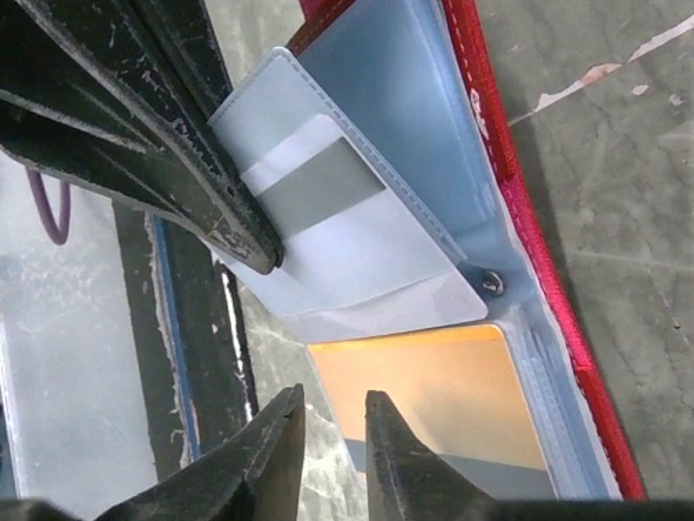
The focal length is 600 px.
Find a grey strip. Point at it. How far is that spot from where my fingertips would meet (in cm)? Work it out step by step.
Where the fingertips would meet: at (331, 403), depth ≈ 14.9 cm
Grey strip: at (333, 182), depth ≈ 12.6 cm
Ahead = object depth - fingertip depth = 12.6 - 14.9 = -2.3 cm
Right of the fingertips ≈ 0.1 cm
Down from the fingertips ≈ -4.9 cm
Distance = sqrt(ahead^2 + right^2 + down^2) = sqrt((-2.3)^2 + 0.1^2 + (-4.9)^2) = 5.4 cm
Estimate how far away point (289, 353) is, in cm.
25.8
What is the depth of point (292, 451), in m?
0.132
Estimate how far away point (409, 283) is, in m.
0.137
